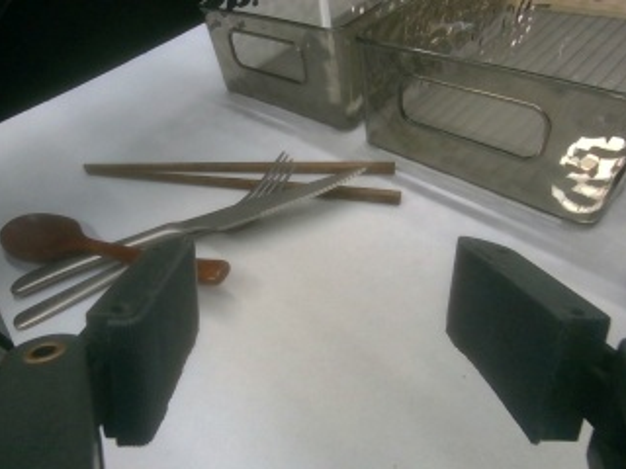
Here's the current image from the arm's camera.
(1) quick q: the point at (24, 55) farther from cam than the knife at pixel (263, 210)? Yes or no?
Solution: yes
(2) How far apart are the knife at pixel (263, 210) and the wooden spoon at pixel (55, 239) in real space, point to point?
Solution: 0.135 m or so.
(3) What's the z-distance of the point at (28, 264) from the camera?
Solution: Close to 0.269 m.
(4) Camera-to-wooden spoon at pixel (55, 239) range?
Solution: 0.260 m, roughly.
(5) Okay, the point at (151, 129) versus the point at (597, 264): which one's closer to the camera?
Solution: The point at (597, 264).
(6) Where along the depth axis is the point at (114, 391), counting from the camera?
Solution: Depth: 0.067 m.
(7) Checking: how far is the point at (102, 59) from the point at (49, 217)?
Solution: Roughly 1.015 m in a straight line.
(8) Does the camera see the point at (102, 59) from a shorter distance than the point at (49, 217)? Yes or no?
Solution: no
